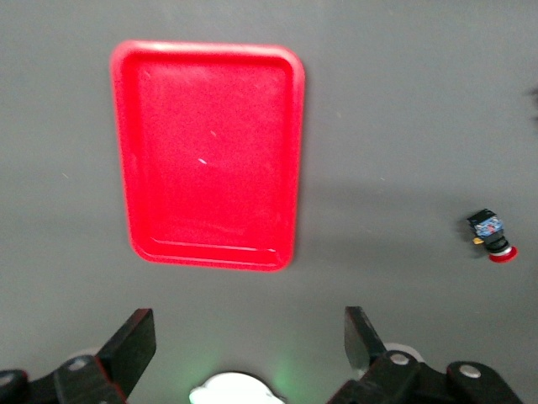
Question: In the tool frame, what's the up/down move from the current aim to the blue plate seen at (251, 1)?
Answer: Not in this picture.

